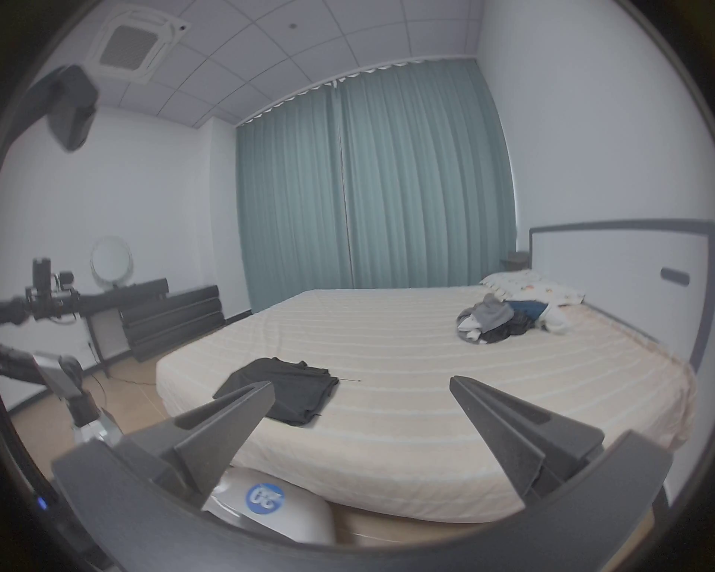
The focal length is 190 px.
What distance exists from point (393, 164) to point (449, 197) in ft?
2.09

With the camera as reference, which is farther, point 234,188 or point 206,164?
point 234,188

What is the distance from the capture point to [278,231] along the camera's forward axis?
2256mm

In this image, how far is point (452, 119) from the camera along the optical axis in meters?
1.42

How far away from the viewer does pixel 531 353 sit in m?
0.48

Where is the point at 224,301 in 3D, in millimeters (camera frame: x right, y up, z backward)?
(-1746, -202, -2232)

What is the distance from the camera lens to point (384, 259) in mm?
1953

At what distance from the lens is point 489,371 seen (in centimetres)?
45.9

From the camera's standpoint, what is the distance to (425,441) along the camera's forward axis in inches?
11.65

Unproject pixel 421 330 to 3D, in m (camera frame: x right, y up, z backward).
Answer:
(0.274, -0.187, -0.787)

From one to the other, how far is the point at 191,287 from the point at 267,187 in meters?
1.66

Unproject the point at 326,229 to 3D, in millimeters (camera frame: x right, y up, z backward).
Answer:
(-343, 629, -2067)

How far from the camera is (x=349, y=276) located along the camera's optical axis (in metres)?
2.10

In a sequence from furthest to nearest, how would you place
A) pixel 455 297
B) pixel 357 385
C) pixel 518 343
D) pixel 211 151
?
pixel 211 151 > pixel 455 297 > pixel 518 343 > pixel 357 385

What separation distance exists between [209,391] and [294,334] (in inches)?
17.29

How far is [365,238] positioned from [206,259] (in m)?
2.09

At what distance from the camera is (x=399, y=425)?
345mm

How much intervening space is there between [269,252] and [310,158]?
1.27m

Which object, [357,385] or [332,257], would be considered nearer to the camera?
[357,385]

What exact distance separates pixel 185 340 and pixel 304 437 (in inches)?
89.48

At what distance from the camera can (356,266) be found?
206.1cm

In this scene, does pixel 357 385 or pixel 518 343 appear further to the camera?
pixel 518 343

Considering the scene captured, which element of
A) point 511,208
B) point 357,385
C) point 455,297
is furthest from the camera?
point 511,208
